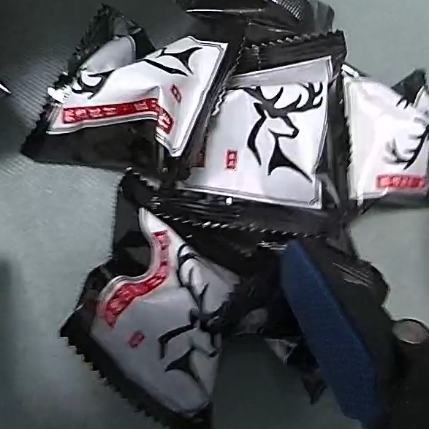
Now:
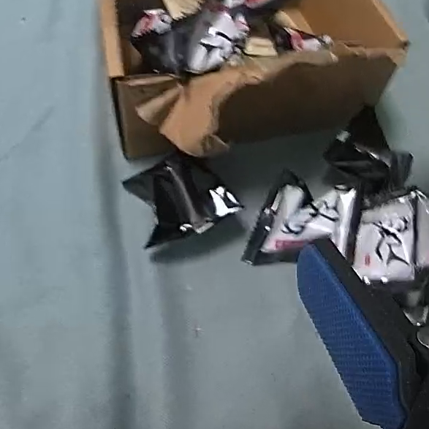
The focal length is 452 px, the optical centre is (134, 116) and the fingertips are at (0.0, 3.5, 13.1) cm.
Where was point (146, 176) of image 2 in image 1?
out of view
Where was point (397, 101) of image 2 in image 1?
out of view
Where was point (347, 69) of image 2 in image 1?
out of view
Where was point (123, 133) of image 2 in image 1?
out of view
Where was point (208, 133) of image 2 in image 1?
out of view
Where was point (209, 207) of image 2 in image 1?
out of view
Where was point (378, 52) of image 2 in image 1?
out of view
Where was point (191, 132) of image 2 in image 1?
out of view
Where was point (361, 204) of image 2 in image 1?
[233, 66]
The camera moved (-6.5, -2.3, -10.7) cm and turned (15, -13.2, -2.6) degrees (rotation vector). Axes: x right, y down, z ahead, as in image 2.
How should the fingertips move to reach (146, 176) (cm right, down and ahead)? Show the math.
Same point in image 1: out of view, so can't triangulate
Estimated depth ~ 24.8 cm
Right of the camera = (x - centre x) * depth / focal length = (146 - 134) * 24.8 / 452 = 0.7 cm
Down from the camera = (y - centre y) * depth / focal length = (176 - 116) * 24.8 / 452 = 3.3 cm
Offset = (right, down, depth) - fingertips = (0.7, 3.3, 24.8) - (0.0, 3.5, 13.1) = (0.7, -0.2, 11.7) cm
Would closing now pinch that exact spot? no
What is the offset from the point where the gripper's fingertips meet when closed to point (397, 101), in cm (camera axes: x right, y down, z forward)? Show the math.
Same point in image 1: out of view, so can't triangulate
Estimated depth ~ 29.0 cm
Right of the camera ~ 19.2 cm
Down from the camera ~ -1.1 cm
Offset = (right, down, depth) - fingertips = (19.2, -1.1, 29.0) - (0.0, 3.5, 13.1) = (19.2, -4.6, 15.9) cm
Would closing now pinch that exact spot? no
